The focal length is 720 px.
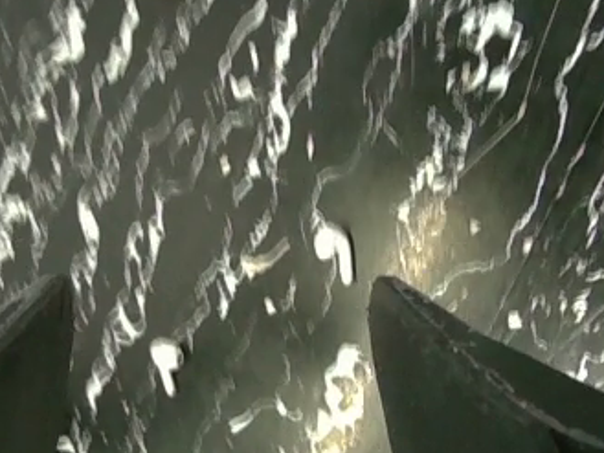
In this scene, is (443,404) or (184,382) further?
(184,382)

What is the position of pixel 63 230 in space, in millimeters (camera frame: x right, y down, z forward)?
(-174, 3, 510)

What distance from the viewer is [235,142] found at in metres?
0.44

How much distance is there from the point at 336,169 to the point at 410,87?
0.197ft

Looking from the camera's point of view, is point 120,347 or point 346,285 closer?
point 346,285

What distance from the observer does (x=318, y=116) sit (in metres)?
0.41

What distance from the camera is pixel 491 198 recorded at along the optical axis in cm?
36.6

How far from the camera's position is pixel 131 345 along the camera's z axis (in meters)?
0.48

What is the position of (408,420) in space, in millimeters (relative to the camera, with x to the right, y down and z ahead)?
(17, 31, 120)

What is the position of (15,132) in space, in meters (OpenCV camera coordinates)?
(-0.225, -0.073, 0.541)

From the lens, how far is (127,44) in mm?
486

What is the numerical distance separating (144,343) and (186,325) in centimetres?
3.8

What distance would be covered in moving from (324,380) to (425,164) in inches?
5.16

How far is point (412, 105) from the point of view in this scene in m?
0.39

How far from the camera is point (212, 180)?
0.45m

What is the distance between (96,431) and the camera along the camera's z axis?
48.8cm

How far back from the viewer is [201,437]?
445mm

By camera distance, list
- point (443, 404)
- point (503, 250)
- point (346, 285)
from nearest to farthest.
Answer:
point (443, 404)
point (503, 250)
point (346, 285)

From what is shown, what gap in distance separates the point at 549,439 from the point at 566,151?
0.995 feet

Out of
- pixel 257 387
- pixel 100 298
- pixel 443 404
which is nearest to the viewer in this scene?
pixel 443 404

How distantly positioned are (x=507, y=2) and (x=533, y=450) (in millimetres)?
333

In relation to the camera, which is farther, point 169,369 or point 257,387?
point 169,369

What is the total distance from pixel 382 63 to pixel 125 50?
0.19 meters
